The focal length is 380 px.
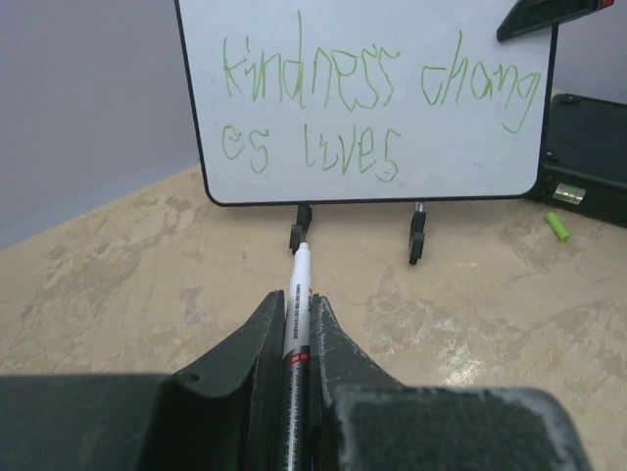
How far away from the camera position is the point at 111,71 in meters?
0.529

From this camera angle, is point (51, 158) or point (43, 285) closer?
point (43, 285)

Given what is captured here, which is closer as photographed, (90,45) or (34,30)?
(34,30)

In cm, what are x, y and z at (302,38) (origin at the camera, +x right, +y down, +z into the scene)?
(-2.0, -22.7, 43.1)

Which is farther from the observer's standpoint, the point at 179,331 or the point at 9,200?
the point at 9,200

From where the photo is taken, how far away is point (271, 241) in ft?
1.694

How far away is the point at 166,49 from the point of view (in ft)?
1.812

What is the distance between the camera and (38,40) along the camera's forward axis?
467 mm

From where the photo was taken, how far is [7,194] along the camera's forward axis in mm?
544

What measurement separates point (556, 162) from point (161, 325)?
1.739ft

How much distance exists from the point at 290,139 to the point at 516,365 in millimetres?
354

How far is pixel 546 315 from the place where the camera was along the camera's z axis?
0.413m

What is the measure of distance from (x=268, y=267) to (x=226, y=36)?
0.918 ft

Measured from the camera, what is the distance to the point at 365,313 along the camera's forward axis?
433mm

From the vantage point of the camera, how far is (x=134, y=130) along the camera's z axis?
593 millimetres

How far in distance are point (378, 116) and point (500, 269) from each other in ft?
0.765

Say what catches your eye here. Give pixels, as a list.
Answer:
- marker [298, 294]

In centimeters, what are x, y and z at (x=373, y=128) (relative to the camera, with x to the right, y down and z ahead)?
(6.3, -13.0, 45.0)
